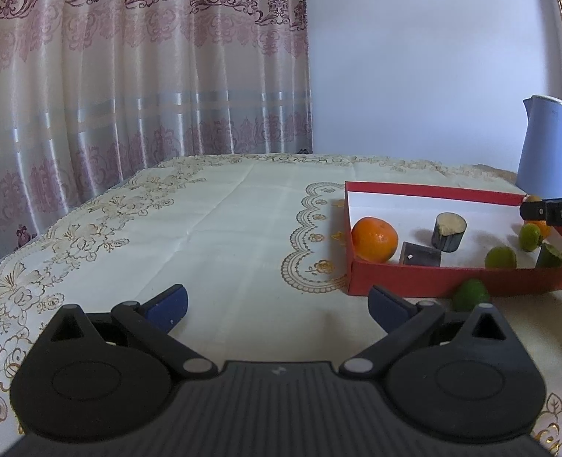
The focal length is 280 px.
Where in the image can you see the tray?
[415,279]

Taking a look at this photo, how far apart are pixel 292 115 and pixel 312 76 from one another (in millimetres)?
225

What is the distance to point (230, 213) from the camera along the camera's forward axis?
36.3 centimetres

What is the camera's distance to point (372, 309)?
0.128 meters

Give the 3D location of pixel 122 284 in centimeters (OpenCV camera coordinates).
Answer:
(-14.9, 5.4, 22.5)

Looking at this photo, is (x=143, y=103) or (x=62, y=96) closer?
(x=62, y=96)

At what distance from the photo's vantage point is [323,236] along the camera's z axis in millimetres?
303

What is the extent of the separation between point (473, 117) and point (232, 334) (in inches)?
47.68

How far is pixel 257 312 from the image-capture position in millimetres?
201

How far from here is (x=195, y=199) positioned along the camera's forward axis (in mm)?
411

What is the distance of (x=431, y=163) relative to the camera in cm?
59.7

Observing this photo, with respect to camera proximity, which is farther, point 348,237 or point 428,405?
point 348,237

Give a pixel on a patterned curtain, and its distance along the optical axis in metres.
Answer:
[139, 79], 0.664 metres

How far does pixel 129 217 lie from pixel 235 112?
2.367ft

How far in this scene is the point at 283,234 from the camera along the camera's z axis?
1.016 feet

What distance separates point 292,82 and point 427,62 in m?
0.646

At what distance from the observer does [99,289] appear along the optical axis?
0.707 feet

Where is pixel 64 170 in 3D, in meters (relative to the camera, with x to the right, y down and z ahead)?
(-0.532, -0.139, 0.508)
